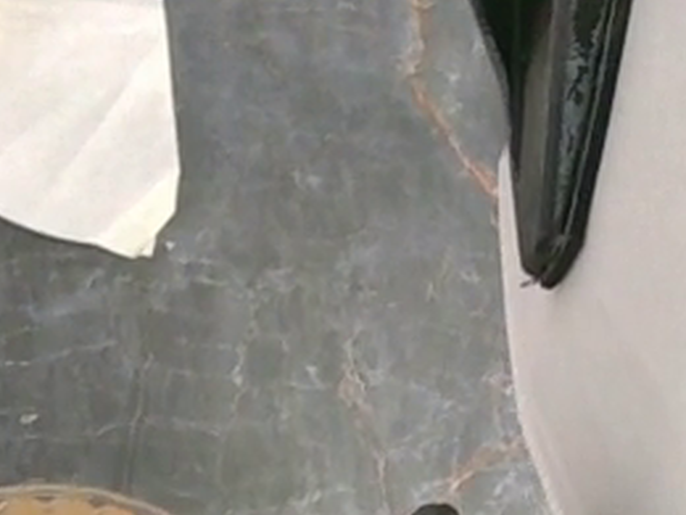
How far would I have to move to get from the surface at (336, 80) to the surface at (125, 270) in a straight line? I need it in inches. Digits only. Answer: 5
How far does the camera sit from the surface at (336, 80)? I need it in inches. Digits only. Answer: 19
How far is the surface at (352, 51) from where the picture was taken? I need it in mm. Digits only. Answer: 492
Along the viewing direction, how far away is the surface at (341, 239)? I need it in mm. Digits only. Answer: 454
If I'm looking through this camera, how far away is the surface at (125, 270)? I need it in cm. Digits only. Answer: 43
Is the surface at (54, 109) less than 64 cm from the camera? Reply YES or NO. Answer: YES
